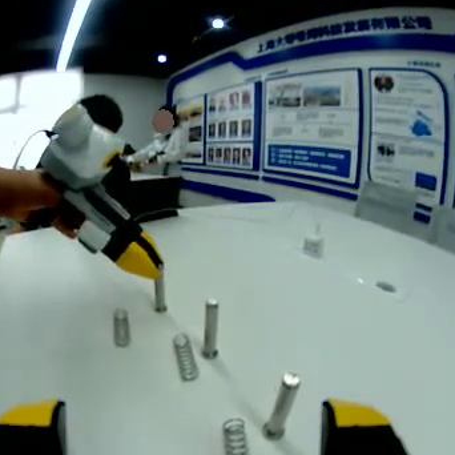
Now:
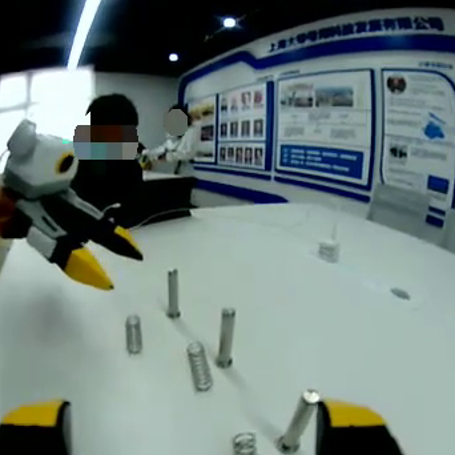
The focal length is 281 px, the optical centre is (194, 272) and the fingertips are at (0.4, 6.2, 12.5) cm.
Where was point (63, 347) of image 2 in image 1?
[53, 343]
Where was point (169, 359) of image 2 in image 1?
[156, 351]
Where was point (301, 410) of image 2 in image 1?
[283, 394]
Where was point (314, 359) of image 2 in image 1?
[298, 349]
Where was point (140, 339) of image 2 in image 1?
[128, 333]
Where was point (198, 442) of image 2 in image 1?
[186, 429]
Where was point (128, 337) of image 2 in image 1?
[116, 330]
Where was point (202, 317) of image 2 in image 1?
[188, 310]
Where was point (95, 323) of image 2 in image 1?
[84, 318]
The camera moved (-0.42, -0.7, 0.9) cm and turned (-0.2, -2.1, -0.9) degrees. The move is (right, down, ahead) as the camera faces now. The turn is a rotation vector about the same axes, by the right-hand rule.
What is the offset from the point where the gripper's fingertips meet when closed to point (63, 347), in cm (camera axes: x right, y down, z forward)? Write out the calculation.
In image 1: (53, 343)
Lens distortion: too large to triangulate
Depth: about 26.2 cm
Right of the camera: about -13.7 cm
Down from the camera: about 7.8 cm
Offset = (right, down, depth) - fingertips = (-13.7, 7.8, 26.2) - (0.4, 6.2, 12.5) = (-14.1, 1.6, 13.7) cm
Is that point where the fingertips would close? no
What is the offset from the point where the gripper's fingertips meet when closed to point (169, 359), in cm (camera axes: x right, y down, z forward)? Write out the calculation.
In image 1: (156, 351)
Lens distortion: small
Corrected for the turn = (156, 351) rotated by (0.2, 2.1, 0.9) degrees = (165, 349)
Disparity in y = 349 - 359 = -10 px
Pixels from centre = 349 - 272 = 77 px
Depth = (focal length * move down - pixels from centre * move ahead) / disparity = (281 * (-0.7) - 77 * 0.9) / (-10) = (-196.7 - 69.3) / (-10) = -266 / (-10) = 26.6 cm
Right of the camera: about -2.5 cm
Down from the camera: about 8.6 cm
Offset = (right, down, depth) - fingertips = (-2.5, 8.6, 26.6) - (0.4, 6.2, 12.5) = (-2.9, 2.4, 14.1) cm
Is that point where the fingertips would close? no
